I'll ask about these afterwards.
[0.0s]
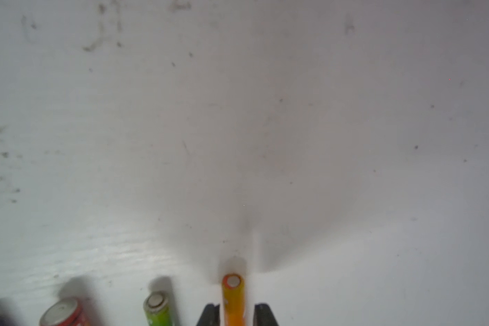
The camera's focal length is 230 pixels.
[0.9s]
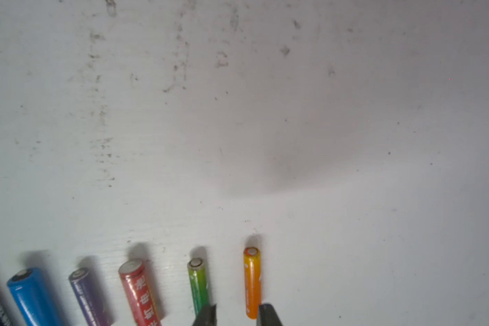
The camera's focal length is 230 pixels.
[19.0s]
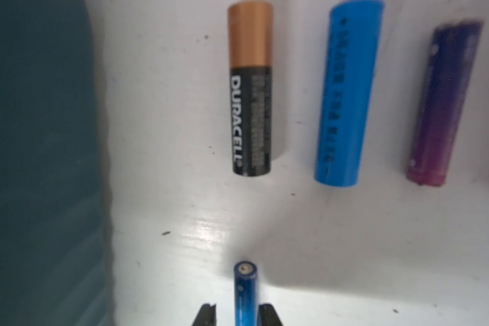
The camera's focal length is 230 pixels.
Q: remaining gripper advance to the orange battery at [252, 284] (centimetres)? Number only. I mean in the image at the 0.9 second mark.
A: 3.8
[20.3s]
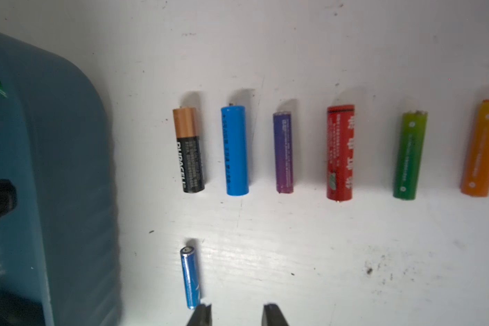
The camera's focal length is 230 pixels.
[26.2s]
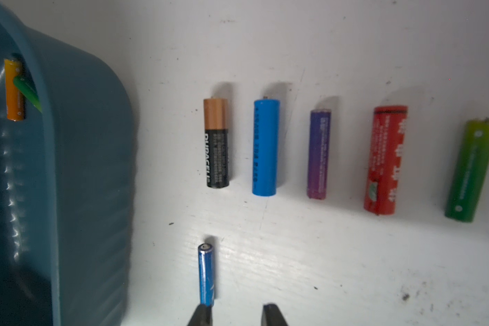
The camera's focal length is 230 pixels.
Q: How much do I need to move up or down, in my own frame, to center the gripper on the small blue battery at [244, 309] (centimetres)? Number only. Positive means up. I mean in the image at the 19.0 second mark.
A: 0.5
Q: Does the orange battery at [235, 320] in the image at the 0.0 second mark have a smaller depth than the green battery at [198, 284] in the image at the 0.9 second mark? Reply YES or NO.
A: YES
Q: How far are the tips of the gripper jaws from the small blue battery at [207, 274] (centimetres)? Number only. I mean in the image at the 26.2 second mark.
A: 6.6
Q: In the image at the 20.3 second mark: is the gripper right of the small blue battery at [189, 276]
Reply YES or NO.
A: YES
